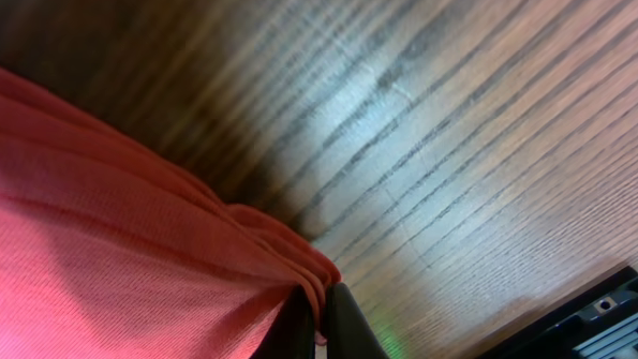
measured depth of the spot at pixel (93, 271) (millimetres) ... 78
measured depth of the spot at pixel (514, 120) (millimetres) ... 99
measured depth of the spot at pixel (608, 238) (millimetres) ... 161
